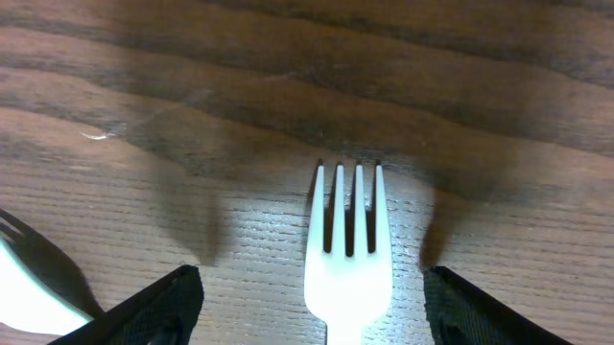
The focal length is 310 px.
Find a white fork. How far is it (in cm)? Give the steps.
Pixel: (348, 281)
Edges: (306, 254), (390, 254)
Size in the image = 390 - 306 = 84 px
Actual size ≈ 2.4 cm
Distance from the camera = focal length × actual size / size in the image = 310 × 2.4 / 84 = 8.9 cm
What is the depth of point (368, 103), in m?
0.08
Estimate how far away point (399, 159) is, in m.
0.08
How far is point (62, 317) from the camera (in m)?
0.11
